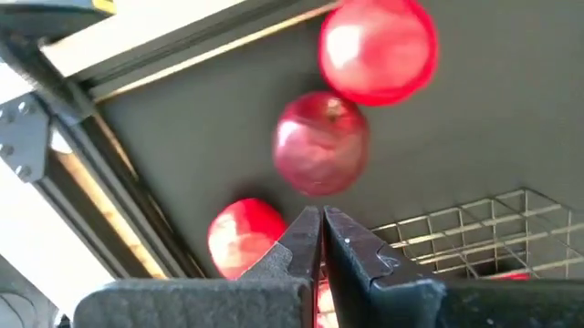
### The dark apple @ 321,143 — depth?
about 17.8 centimeters

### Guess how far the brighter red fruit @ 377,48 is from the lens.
about 15.7 centimeters

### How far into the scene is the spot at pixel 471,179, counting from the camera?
about 25.1 centimeters

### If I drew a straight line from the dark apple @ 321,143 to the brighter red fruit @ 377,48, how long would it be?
about 6.0 centimeters

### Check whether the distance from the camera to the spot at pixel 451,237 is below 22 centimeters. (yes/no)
no

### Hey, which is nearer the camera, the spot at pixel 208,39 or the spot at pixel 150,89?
the spot at pixel 208,39

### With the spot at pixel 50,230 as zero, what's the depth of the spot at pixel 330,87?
about -7.3 centimeters

